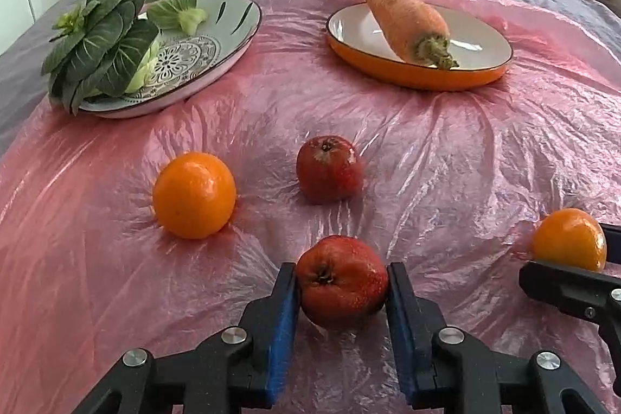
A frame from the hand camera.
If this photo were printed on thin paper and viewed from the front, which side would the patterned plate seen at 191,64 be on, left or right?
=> left
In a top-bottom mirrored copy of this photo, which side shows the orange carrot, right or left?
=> right
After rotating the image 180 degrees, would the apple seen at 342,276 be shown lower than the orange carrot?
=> no
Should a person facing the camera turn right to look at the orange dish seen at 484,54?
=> no
